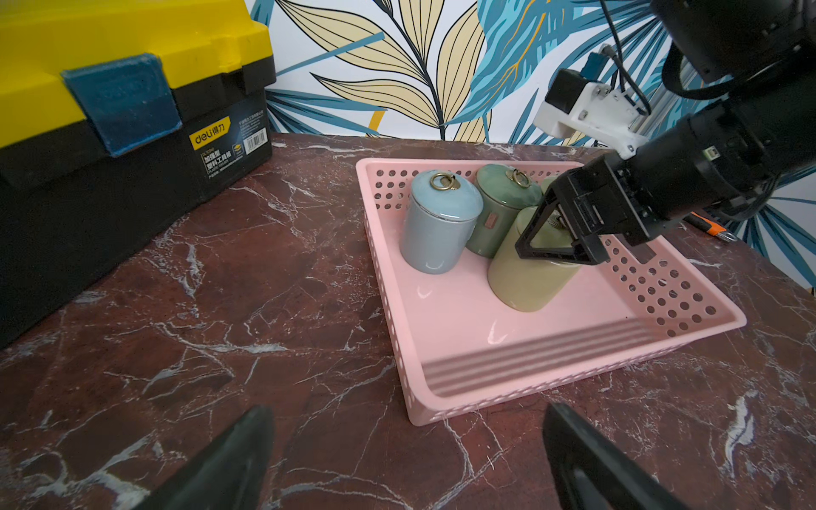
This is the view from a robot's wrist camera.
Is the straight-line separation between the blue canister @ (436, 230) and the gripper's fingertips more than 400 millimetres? No
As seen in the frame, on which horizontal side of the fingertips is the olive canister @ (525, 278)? right
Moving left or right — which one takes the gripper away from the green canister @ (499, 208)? left
